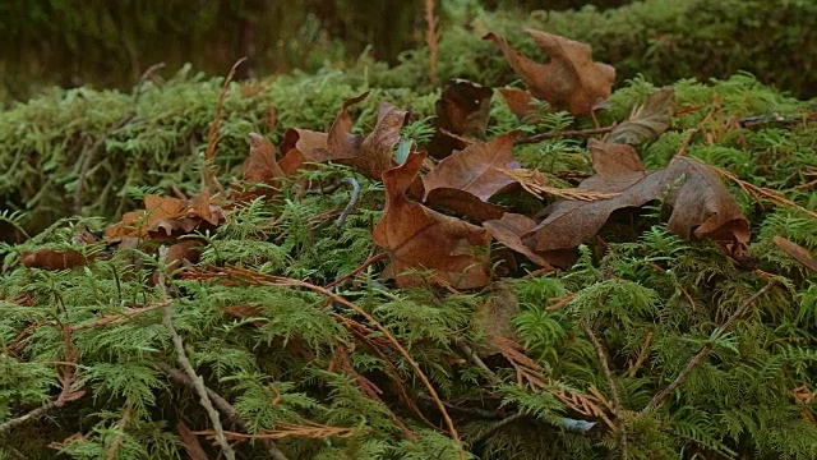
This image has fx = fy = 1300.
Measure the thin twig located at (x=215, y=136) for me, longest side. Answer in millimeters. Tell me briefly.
Somewhere around 101 mm.

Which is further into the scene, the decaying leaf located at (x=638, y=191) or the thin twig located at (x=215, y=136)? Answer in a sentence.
The thin twig is more distant.

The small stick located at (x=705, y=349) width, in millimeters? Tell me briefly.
About 5 mm across.

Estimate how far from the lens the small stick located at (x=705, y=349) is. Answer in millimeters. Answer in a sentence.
The camera is 745 mm from the small stick located at (x=705, y=349).

